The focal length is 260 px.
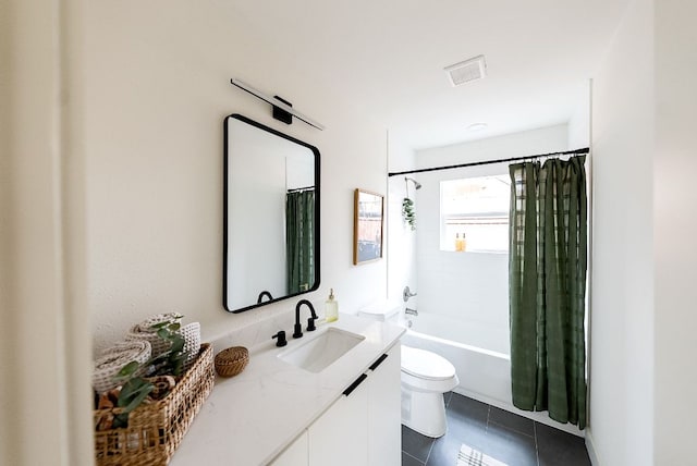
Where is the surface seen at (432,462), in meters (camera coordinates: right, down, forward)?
(0.50, 1.35, 1.51)

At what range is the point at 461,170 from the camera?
2.76m

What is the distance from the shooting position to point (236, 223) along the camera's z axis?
3.79 ft

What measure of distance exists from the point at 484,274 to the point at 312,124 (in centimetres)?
223

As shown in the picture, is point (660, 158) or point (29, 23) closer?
point (29, 23)

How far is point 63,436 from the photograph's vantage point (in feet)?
0.74

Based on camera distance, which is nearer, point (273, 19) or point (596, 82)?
point (273, 19)

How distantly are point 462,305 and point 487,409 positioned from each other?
3.24 feet

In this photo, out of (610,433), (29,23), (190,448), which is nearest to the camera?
(29,23)

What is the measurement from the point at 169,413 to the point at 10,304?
58cm

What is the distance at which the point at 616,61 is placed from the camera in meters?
1.19

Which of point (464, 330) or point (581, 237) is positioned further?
point (464, 330)

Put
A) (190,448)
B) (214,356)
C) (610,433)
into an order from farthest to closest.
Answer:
(610,433), (214,356), (190,448)

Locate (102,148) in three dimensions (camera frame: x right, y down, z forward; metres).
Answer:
(-0.76, -0.26, 0.79)

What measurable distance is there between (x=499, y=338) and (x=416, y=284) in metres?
0.94

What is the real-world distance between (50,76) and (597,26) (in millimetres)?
1893

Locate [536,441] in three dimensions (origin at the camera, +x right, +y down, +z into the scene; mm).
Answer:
(1211, 1344, 1647)

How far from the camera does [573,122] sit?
203 cm

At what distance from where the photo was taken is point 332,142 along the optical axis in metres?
1.71

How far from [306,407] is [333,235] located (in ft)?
3.47

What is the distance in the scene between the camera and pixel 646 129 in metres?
0.90

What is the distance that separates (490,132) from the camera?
7.99ft

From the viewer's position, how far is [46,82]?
0.72 ft
